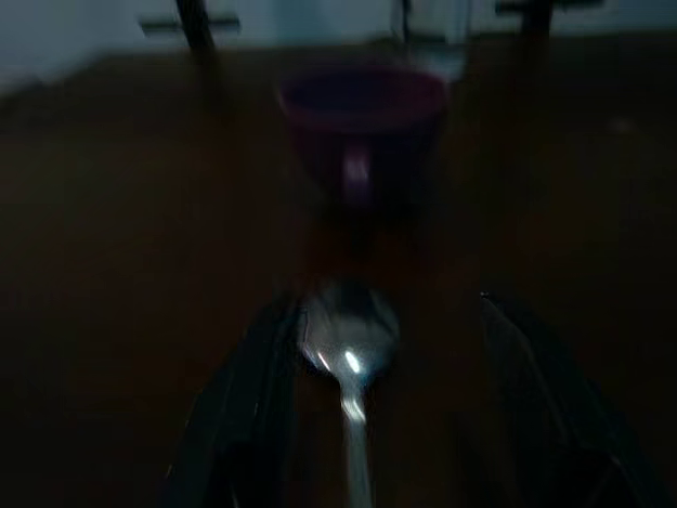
Q: How far is the spoon seen at (x=347, y=360) from me, looking through this camera (m)? Reply in plain English.
A: 0.161 m.
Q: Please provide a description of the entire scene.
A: The dimly lit photo shows a metal spoon lying on a dark surface, with its bowl pointing away from the camera and towards a purple cup with a handle. Dark gripper fingers are visible on either side of the spoon. In the background, blurry dark shapes stand against a paler area.
Q: Distance of the spot at pixel (x=433, y=239) from camera < 0.39 m? Answer yes or no.
A: Yes
Q: I need the actual distance from the spot at pixel (x=94, y=492) to the spot at pixel (x=507, y=366), not the on-screen one. Measure in m. Reply in plain English.
A: Close to 0.132 m.
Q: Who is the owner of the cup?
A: The photo cannot tell.
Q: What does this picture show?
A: The picture shows a shiny metal spoon between two dark gripper fingers, with a purple cup behind it on a dark surface.
Q: What's the distance from my viewpoint to the spot at pixel (x=321, y=498) (m)? Reply in plain English.
A: 0.131 m or so.
